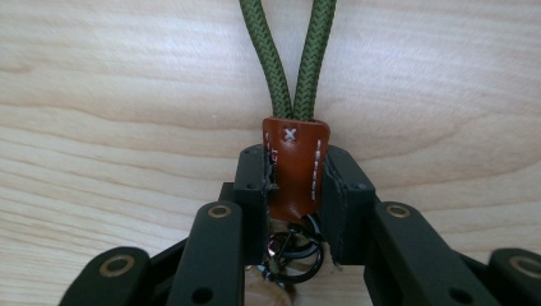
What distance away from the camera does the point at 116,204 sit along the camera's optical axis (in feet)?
0.412

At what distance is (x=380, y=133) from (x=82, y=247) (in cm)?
14.4

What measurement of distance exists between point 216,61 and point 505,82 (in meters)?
0.110

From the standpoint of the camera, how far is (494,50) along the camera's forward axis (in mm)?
100

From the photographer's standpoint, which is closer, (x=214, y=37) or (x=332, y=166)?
(x=332, y=166)

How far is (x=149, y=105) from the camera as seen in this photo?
0.118 metres

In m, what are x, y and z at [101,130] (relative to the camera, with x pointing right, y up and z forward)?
(-0.075, 0.010, 0.122)

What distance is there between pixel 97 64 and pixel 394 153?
0.129 meters

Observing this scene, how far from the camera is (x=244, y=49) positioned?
11.1cm

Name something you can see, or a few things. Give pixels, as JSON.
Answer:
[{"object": "olive-green braided cord", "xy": [311, 59]}]

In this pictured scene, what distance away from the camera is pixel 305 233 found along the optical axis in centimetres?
9.3

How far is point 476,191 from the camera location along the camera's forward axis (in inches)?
4.21

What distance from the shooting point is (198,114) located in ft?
0.381

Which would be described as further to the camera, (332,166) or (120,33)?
(120,33)

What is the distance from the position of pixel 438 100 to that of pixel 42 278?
196 millimetres

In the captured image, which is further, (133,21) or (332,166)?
(133,21)

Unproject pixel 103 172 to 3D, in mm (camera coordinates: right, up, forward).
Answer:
(-75, -9, 124)

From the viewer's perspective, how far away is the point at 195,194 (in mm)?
121
